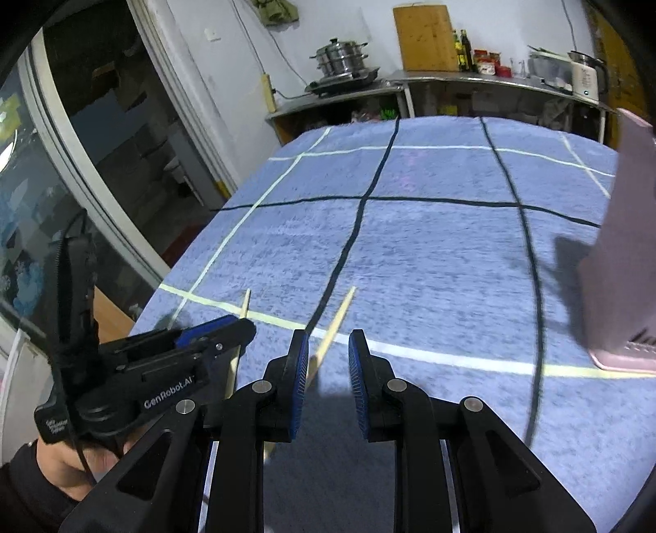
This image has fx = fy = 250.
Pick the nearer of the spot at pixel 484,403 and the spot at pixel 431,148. The spot at pixel 484,403
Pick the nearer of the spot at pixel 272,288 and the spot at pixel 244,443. The spot at pixel 244,443
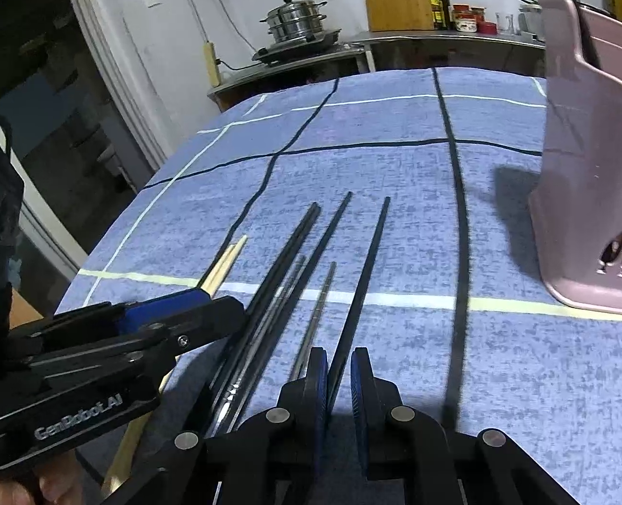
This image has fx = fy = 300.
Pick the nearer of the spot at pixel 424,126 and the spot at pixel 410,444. The spot at pixel 410,444
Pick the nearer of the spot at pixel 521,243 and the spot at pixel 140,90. The spot at pixel 521,243
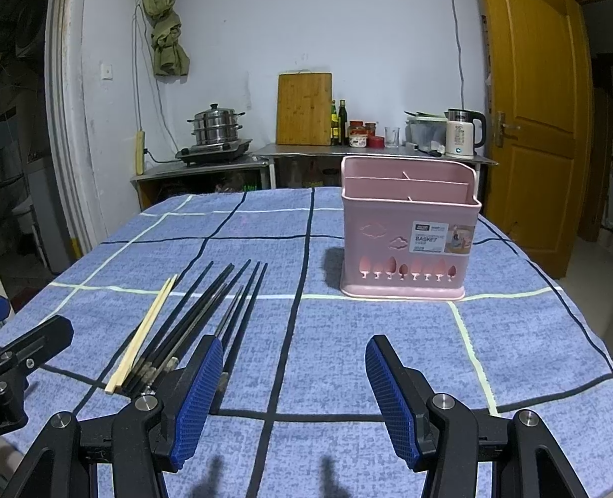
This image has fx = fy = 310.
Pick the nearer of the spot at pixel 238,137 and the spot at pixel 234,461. The spot at pixel 234,461
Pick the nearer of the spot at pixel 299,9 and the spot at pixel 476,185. The spot at pixel 476,185
